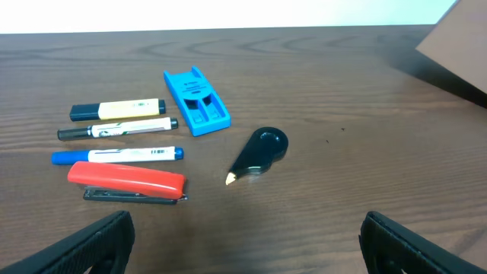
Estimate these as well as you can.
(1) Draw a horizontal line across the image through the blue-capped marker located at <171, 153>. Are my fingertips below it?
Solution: yes
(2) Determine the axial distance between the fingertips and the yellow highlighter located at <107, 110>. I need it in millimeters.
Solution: 231
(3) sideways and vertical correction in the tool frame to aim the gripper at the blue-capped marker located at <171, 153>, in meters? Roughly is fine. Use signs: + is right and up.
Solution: -0.08, -0.07
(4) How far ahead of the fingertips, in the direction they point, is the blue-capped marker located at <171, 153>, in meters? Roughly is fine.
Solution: 0.17
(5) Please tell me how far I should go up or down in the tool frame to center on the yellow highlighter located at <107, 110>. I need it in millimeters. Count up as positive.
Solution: -37
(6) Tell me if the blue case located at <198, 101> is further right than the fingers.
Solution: no
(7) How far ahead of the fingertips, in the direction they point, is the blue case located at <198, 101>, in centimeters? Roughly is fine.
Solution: 25
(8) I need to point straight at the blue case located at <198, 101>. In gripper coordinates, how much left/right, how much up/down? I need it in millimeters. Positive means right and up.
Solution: -63, -31
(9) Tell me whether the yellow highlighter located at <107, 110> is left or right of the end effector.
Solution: left
